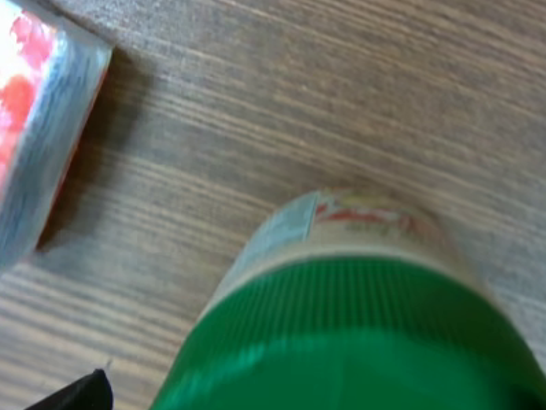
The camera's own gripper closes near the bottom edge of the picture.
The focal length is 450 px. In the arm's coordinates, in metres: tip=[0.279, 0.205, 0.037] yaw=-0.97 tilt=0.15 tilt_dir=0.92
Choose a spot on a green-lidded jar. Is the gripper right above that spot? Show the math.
Green-lidded jar: pixel (436, 405)
Where the gripper would land: (316, 303)
Gap right in the picture ~ 0.018 m
Gap up in the picture ~ 0.024 m, after correcting for the viewing angle (in raw pixels, the point is below the landing spot)
Picture right, in the arm's axes = (cos(yaw), sin(yaw)) = (cos(-0.97), sin(-0.97)) = (0.565, -0.825)
Picture up, in the arm's axes = (-sin(yaw), cos(yaw)) = (0.825, 0.565)
Move = gap right * picture right + gap up * picture up = 0.018 * (0.565, -0.825) + 0.024 * (0.825, 0.565) = (0.030, -0.001) m
Target = tip + move = (0.279, 0.205) + (0.030, -0.001) = (0.309, 0.204) m
Distance to move = sqrt(0.030**2 + (-0.001)**2) = 0.030 m
Lined up (within 0.02 m)? 0.030 >= 0.02, so no
